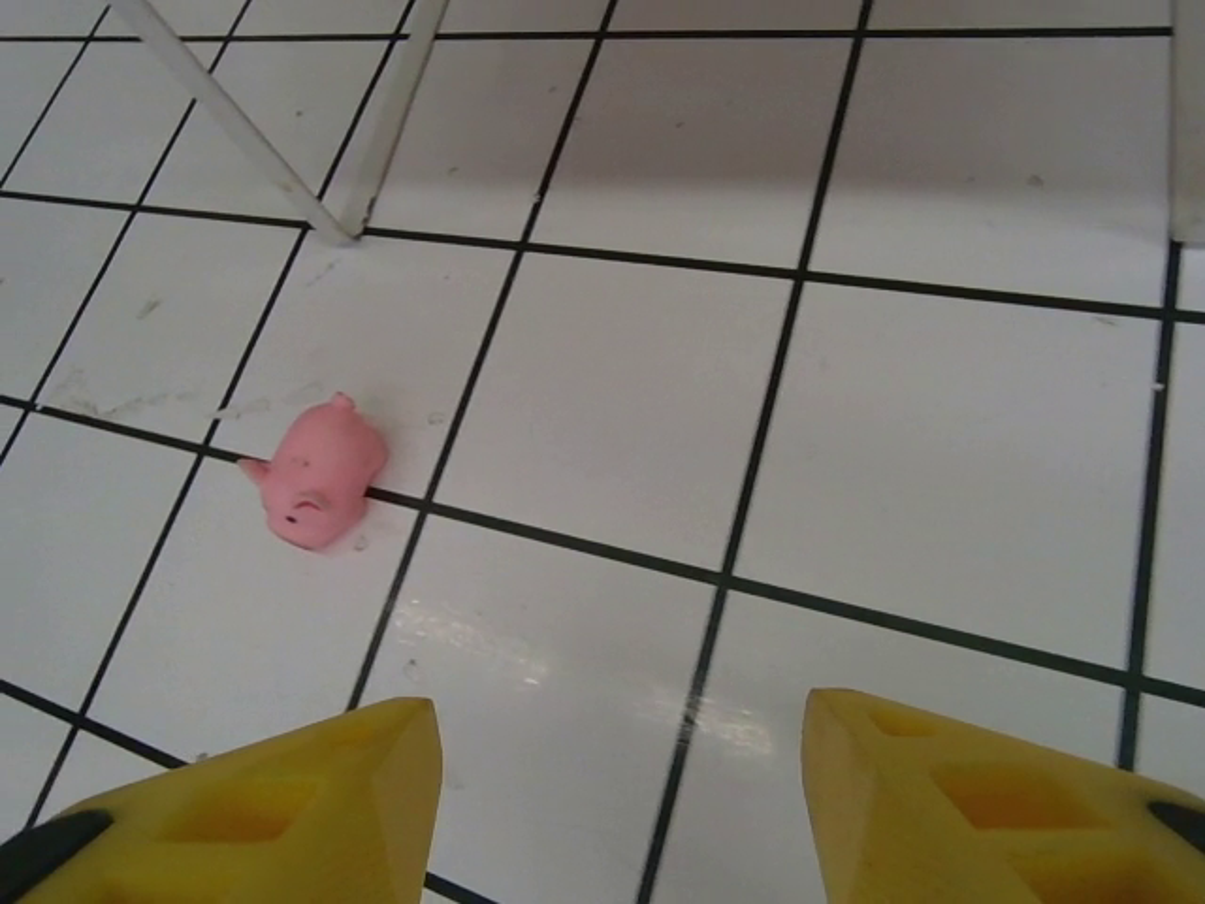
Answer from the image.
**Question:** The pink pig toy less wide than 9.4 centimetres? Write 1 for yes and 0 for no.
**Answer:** 1

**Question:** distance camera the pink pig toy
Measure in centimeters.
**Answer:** 23.1

